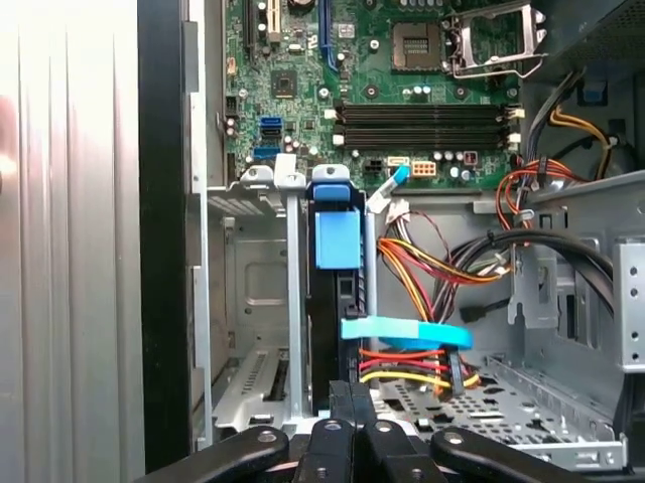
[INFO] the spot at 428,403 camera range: 10.3in
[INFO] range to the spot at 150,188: 6.6in
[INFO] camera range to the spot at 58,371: 13.4in
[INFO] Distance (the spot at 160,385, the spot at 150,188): 3.3in
